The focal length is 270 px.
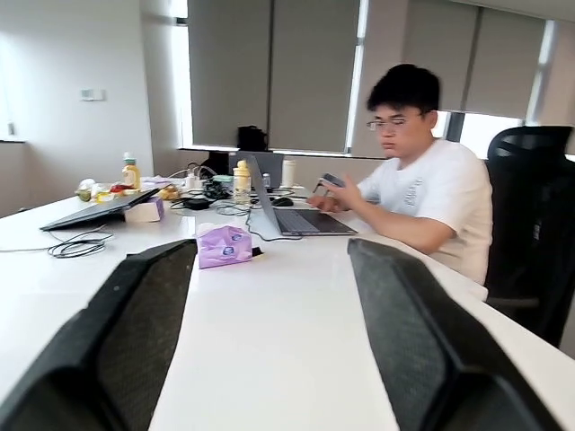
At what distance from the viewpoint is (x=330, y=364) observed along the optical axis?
306 mm

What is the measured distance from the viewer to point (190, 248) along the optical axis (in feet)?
0.319

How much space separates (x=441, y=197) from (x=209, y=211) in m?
0.754

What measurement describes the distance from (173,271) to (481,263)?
99.9 centimetres

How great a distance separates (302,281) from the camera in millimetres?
502

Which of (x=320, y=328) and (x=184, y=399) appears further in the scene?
(x=320, y=328)

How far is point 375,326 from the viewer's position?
8.0 cm

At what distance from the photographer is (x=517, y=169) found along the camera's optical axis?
37.05 inches

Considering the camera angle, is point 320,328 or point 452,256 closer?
point 320,328

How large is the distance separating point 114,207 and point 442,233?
2.860 ft

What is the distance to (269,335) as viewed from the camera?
0.351m

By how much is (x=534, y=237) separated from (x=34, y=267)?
1.318 metres

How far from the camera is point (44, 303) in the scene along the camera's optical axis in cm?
39.2

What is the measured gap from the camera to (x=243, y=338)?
0.341 metres

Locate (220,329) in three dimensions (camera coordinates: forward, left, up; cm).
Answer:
(35.6, 7.8, -12.9)

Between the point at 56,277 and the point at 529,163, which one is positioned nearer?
the point at 56,277

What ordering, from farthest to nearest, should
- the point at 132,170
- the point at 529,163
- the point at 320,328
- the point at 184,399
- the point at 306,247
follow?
the point at 132,170 > the point at 529,163 > the point at 306,247 > the point at 320,328 > the point at 184,399

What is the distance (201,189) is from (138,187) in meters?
0.264

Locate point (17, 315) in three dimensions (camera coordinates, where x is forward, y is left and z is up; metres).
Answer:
(0.358, 0.350, -0.113)

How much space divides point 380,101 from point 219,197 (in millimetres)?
725

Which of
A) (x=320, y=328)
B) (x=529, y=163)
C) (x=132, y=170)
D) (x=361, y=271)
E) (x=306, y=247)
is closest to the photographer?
(x=361, y=271)

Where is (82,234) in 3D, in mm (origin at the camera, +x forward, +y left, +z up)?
(684, 495, -9)

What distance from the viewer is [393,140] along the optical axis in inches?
34.31
